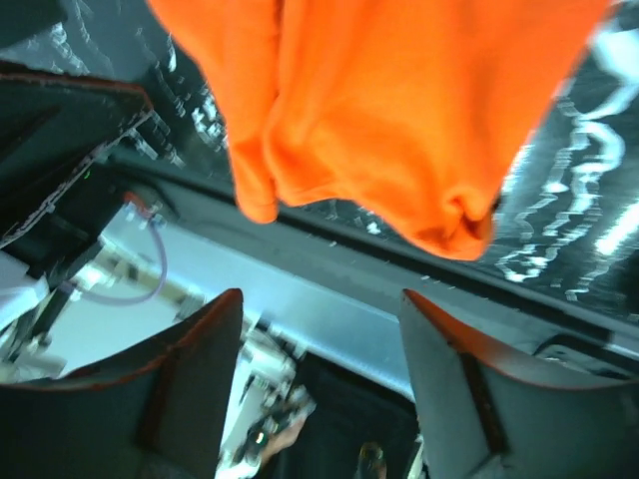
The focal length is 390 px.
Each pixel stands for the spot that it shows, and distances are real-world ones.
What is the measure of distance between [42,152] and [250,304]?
648 millimetres

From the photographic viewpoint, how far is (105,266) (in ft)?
4.787

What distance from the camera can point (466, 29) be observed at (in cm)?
13.8

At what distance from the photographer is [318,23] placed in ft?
0.512

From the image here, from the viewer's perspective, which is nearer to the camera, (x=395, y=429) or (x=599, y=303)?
(x=599, y=303)

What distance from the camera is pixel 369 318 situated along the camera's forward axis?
487mm

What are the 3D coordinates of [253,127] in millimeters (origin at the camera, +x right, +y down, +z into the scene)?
(-38, -63, 211)

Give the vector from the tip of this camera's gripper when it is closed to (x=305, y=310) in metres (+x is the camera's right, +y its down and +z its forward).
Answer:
(-0.027, 0.084, 0.454)

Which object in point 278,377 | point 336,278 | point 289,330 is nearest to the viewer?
point 336,278

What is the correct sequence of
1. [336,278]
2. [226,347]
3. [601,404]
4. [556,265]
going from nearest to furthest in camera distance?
1. [601,404]
2. [226,347]
3. [556,265]
4. [336,278]

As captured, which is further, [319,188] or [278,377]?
[278,377]

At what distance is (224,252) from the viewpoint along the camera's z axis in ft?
1.762

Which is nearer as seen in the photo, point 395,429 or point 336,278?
point 336,278

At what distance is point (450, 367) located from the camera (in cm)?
8.5

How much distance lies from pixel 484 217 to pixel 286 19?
0.432 ft

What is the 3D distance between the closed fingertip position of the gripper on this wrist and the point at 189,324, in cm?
5.7

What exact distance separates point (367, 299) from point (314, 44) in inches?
12.03

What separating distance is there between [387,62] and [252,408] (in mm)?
1118

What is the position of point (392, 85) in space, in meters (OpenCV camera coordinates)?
(0.031, -0.070, 0.172)

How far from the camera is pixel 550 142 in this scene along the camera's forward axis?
168mm

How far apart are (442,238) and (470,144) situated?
0.063 meters

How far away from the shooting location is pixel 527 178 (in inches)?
7.48

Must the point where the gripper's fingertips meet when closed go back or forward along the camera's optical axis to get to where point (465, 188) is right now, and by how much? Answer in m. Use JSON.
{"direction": "forward", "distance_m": 0.037}

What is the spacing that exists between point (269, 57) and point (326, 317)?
17.75 inches

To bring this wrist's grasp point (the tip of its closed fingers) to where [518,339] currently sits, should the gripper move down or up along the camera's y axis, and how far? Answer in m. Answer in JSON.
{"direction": "down", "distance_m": 0.065}

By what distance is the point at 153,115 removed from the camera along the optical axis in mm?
307

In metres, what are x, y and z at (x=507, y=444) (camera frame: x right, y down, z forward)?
(0.029, 0.032, 0.061)
